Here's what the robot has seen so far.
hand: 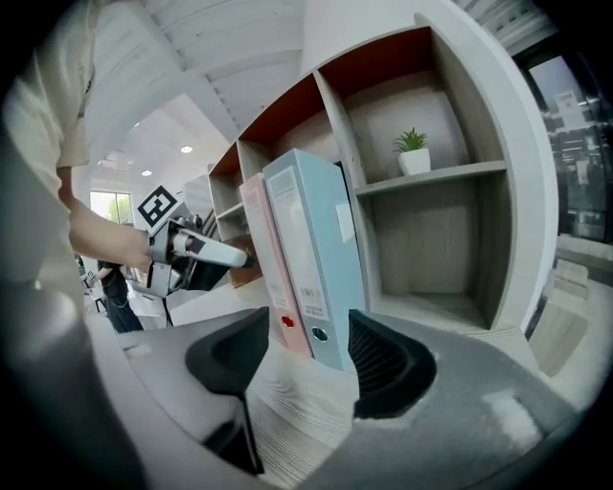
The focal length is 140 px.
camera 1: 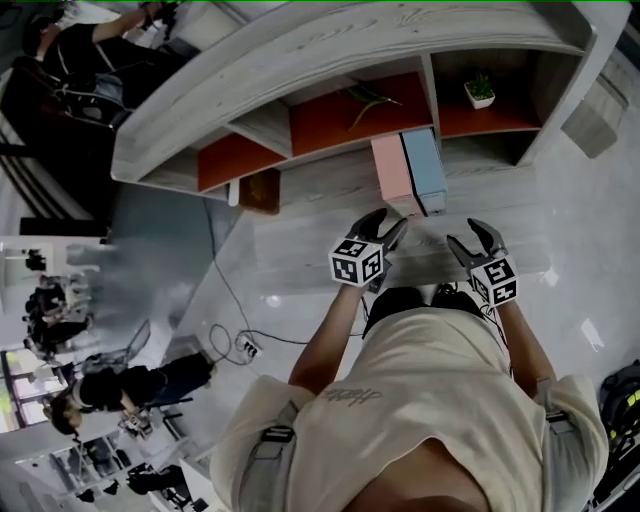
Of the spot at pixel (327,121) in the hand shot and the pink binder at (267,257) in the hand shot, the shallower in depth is the pink binder at (267,257) in the hand shot.
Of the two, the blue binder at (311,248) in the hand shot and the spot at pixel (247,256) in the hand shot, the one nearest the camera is the blue binder at (311,248) in the hand shot.
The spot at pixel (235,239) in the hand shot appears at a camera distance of 608mm.
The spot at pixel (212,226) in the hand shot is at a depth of 3225mm.
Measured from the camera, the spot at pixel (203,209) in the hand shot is 3002mm away.
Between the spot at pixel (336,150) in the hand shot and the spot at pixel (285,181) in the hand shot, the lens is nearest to the spot at pixel (285,181) in the hand shot.
